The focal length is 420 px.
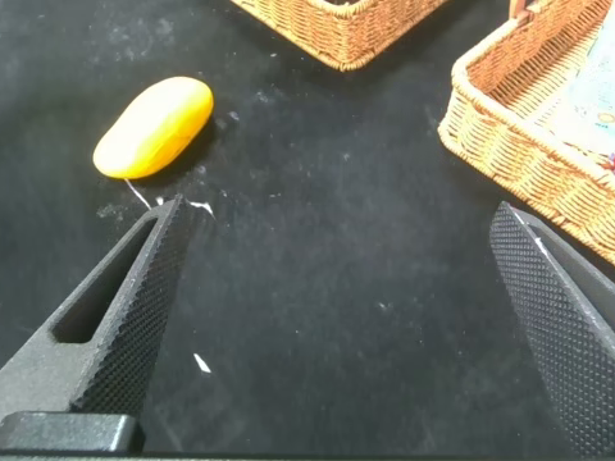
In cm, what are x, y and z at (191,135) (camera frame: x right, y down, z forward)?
(-10.6, -8.8, 38.3)

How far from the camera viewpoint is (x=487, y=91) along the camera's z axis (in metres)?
0.373

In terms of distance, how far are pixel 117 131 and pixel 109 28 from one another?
221 mm

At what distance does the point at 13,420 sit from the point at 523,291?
111 millimetres

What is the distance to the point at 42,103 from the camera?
450mm

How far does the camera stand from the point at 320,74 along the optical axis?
425 millimetres

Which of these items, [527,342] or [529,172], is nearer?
[527,342]

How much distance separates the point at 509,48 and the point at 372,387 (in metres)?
0.294

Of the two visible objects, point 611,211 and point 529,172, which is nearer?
point 611,211

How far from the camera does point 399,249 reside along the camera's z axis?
1.065ft

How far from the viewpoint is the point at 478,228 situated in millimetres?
324

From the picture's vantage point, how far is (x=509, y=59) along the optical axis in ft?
1.181

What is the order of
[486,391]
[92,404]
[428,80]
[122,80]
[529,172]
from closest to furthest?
[92,404], [486,391], [529,172], [428,80], [122,80]

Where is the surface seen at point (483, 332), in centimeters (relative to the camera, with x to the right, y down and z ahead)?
(12.2, 7.1, 28.7)

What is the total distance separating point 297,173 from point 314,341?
0.149 metres

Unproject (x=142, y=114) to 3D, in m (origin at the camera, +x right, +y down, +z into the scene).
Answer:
(-0.144, -0.101, 0.363)

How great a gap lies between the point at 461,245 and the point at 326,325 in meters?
0.121

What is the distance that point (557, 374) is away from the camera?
0.090 meters

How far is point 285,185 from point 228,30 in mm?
231

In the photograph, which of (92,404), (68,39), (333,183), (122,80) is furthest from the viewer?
(68,39)

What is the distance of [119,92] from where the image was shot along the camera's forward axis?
44.5 centimetres

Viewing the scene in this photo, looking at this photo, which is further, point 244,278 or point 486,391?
point 244,278

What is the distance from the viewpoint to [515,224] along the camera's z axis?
113 mm
